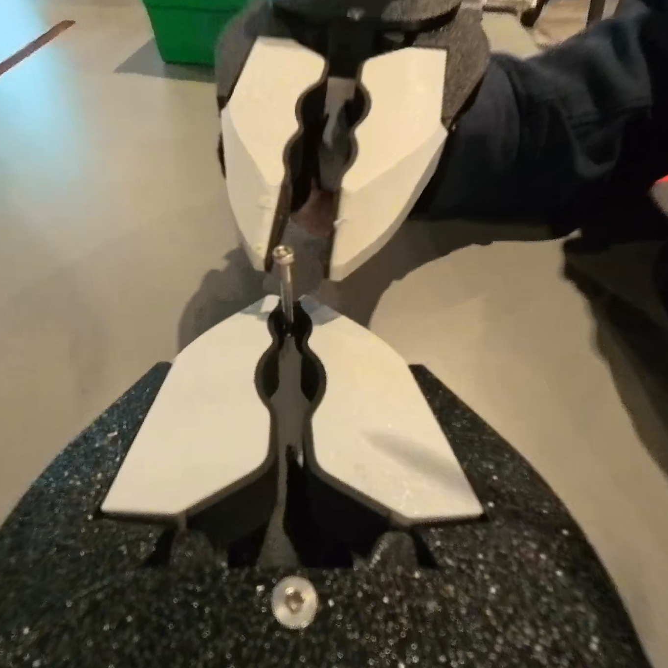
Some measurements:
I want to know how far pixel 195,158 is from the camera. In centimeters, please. 30.2 cm
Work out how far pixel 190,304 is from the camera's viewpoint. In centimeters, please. 21.2 cm
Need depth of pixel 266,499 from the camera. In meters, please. 0.072 m
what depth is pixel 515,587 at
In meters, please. 0.059 m
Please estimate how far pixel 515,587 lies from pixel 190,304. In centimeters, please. 19.4 cm
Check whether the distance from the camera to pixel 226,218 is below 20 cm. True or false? false
